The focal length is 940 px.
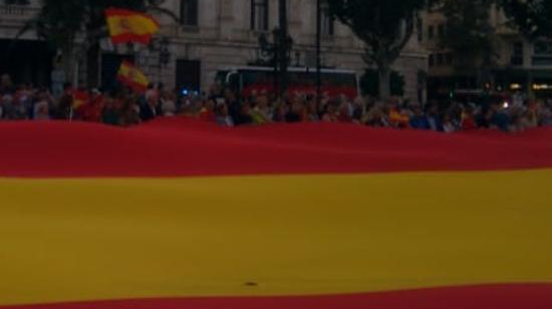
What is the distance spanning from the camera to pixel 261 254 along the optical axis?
6284mm

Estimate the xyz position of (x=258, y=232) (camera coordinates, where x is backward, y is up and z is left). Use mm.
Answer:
(-7163, -579, 137)

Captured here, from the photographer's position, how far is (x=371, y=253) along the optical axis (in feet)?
21.5

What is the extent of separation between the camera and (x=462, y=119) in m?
22.1

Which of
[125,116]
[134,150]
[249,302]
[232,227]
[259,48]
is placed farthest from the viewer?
[259,48]

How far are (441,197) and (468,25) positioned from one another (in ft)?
174

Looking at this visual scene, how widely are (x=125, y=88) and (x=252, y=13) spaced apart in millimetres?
33463

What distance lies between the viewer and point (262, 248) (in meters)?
6.51

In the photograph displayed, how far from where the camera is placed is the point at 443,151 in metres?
12.1

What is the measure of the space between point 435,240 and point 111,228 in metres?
2.36

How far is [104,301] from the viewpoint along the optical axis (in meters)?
4.74

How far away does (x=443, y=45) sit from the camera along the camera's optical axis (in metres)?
62.4

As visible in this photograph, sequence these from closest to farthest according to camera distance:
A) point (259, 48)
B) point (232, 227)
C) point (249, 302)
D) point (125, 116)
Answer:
point (249, 302) → point (232, 227) → point (125, 116) → point (259, 48)

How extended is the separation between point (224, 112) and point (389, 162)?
321 inches

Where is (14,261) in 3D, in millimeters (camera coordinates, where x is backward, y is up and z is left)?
(-5496, -638, 1543)

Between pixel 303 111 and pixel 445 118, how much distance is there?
477cm

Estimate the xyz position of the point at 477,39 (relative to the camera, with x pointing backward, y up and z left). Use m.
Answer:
(-60.72, 7.20, -12.38)

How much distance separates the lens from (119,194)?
828 centimetres

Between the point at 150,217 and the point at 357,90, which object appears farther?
the point at 357,90

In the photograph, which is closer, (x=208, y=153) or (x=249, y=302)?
(x=249, y=302)

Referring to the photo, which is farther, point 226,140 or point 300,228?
point 226,140

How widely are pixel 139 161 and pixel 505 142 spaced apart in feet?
18.4

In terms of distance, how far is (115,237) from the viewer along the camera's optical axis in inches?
256
